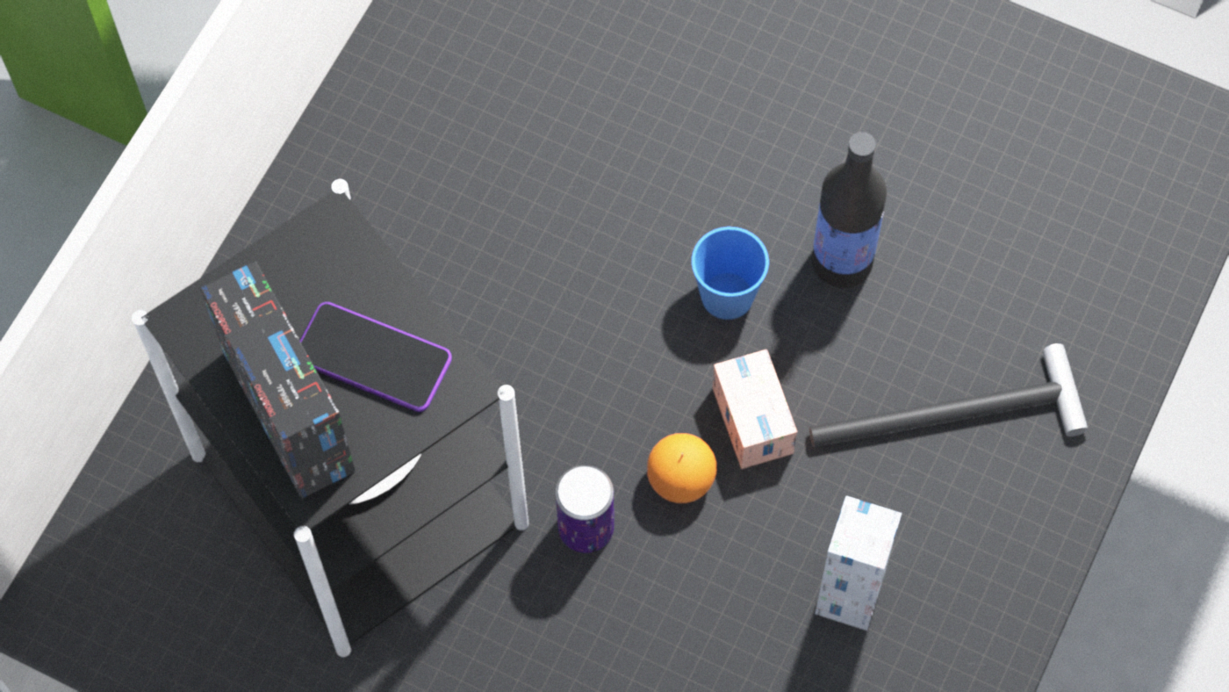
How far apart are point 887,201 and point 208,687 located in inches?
40.21

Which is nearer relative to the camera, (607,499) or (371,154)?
(607,499)

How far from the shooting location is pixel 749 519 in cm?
300.4

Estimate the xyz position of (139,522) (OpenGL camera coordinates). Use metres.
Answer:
(-0.562, -0.209, -3.008)

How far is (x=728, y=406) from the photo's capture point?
299.3 centimetres

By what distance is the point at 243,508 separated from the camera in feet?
9.869

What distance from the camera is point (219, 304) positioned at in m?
2.507

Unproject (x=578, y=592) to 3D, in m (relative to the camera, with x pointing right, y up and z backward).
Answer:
(-0.042, -0.288, -2.969)

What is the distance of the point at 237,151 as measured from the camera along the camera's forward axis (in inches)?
121.10

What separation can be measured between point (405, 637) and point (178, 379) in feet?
1.423

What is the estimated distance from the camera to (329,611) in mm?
2786

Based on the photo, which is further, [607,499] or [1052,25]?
[1052,25]

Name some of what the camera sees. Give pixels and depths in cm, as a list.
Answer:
- cup (729,270): 312.6 cm
- phone (375,356): 264.9 cm

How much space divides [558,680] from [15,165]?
1704 millimetres

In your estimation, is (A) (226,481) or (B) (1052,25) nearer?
(A) (226,481)

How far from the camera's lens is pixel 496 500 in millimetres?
3010

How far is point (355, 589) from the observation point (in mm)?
2966

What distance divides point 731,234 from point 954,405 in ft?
1.103
